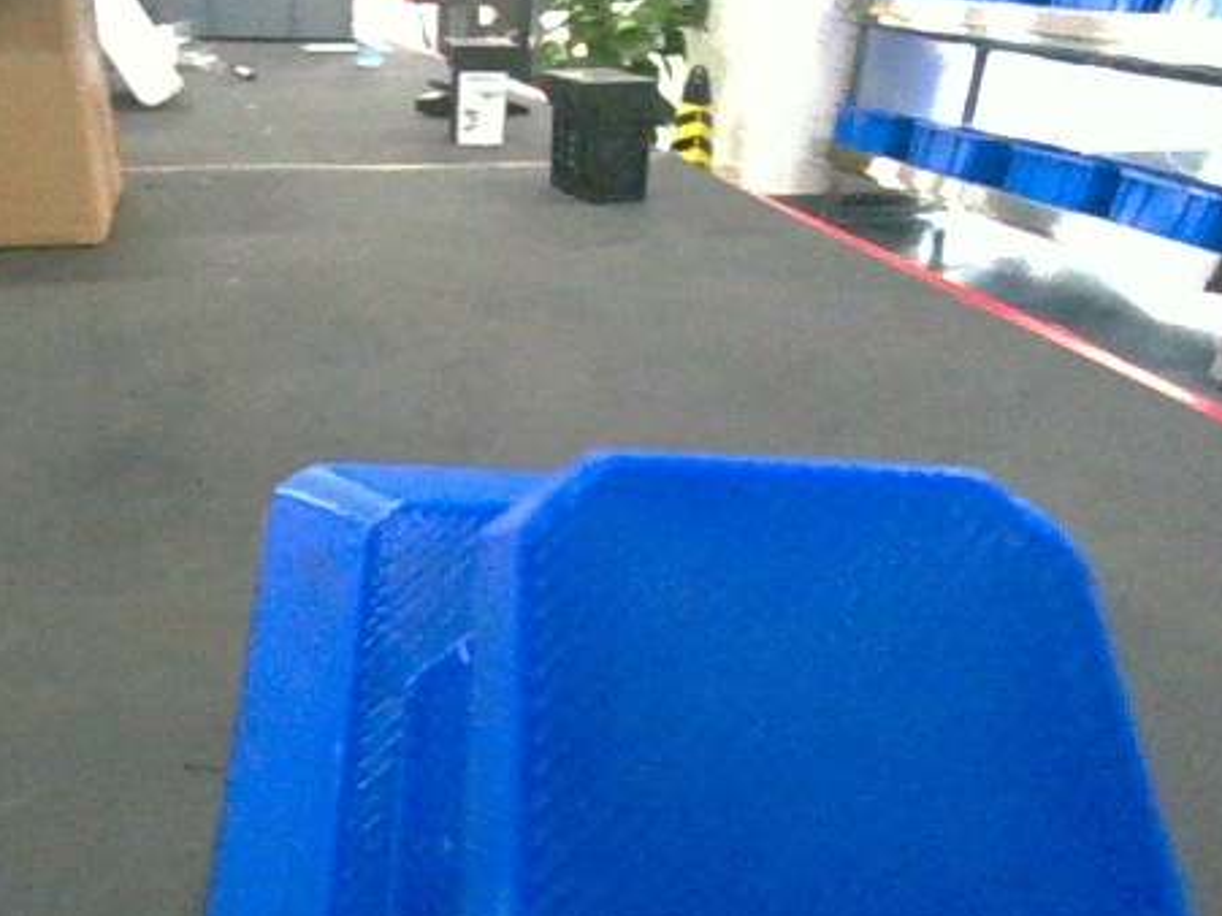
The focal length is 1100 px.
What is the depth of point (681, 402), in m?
0.773
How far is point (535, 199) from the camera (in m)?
1.309
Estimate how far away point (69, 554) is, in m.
0.559
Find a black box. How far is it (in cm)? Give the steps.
Location: (602, 107)
Edges: (601, 69), (601, 201)
Apparent size = 201 - 69 = 132 px
Actual size: about 14.8 cm
Depth = focal length * actual size / apparent size = 1100 * 14.8 / 132 = 123.3 cm
